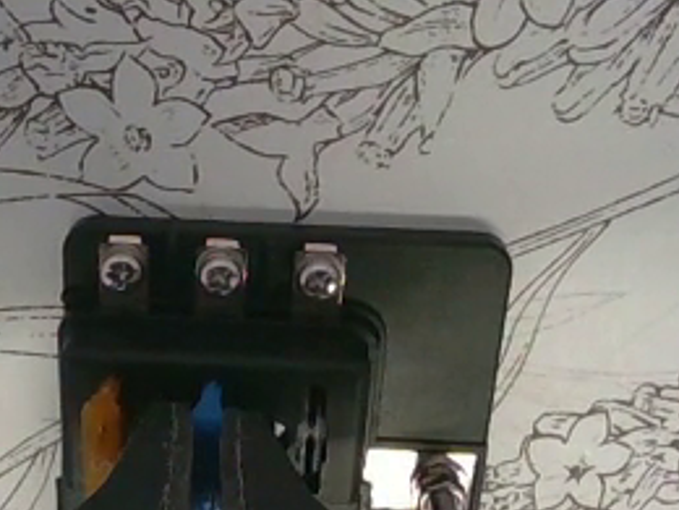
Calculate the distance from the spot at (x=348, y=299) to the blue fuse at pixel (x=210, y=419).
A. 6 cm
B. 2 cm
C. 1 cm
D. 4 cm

D.

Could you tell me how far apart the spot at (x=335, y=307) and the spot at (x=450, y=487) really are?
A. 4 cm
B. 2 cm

A.

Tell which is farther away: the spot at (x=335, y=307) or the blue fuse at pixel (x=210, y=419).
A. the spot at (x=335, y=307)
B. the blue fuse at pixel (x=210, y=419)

A.

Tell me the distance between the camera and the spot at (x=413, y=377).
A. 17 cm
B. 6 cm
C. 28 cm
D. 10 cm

A.

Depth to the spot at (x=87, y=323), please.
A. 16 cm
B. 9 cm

A.

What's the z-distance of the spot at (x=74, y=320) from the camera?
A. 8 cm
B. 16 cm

B.

